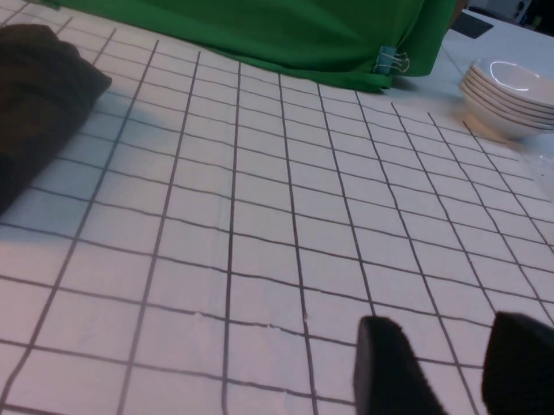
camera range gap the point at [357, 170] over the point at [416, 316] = 13 centimetres
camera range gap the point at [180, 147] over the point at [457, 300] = 6 centimetres
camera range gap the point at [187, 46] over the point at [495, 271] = 18 centimetres
